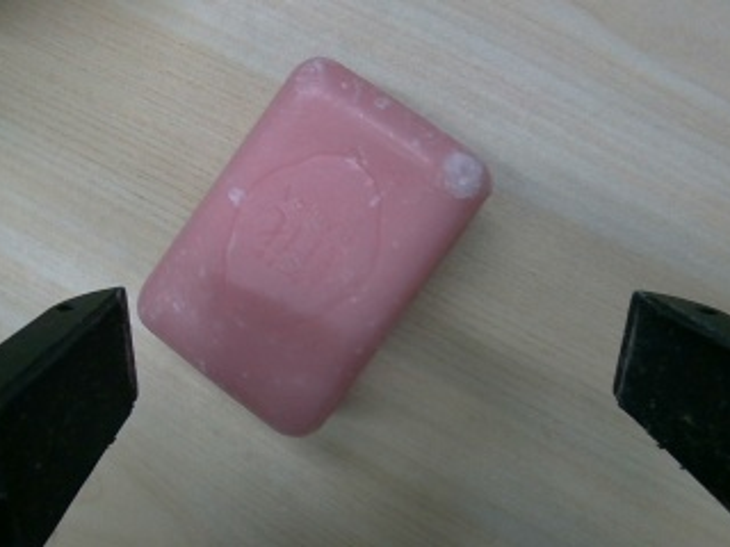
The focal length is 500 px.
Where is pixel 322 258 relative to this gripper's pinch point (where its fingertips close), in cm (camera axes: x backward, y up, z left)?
(0.6, 1.0, 0.9)

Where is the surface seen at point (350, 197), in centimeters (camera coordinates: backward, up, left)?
(-10.7, 1.6, 0.3)

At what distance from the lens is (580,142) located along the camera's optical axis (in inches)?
5.31

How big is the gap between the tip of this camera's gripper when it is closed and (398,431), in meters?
0.044

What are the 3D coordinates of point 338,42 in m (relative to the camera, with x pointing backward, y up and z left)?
(-0.138, 0.065, 0.008)

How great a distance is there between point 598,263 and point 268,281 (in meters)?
0.086

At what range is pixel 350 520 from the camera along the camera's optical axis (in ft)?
0.444

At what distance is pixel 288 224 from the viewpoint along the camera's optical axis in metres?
0.107

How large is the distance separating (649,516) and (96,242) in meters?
0.168

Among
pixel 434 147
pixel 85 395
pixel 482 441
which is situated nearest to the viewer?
pixel 85 395

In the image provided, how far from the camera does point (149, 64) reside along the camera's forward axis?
0.460 feet

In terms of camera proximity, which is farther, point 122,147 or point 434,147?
point 122,147

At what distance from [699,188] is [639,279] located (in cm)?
2.8

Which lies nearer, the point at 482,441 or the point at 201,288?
the point at 201,288

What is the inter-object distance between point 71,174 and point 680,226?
169mm

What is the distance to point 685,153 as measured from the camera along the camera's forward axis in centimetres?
13.4

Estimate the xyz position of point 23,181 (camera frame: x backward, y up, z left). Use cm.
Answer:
(-14.1, 2.8, 10.3)

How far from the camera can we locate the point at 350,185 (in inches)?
4.21

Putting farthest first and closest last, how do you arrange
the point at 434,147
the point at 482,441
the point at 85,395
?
the point at 482,441 > the point at 434,147 > the point at 85,395

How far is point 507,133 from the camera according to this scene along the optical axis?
0.446 feet

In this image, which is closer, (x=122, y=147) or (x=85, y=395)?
(x=85, y=395)

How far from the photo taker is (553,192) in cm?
13.5

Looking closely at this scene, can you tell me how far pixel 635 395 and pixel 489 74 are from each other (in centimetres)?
9.0

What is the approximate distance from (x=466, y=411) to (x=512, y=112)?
0.266ft

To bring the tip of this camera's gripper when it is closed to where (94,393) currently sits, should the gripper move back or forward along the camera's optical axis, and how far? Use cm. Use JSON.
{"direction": "back", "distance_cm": 3.9}

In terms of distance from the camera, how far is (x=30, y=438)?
0.059 meters

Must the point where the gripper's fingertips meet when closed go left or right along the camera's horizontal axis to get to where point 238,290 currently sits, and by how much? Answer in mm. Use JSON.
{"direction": "left", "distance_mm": 28}
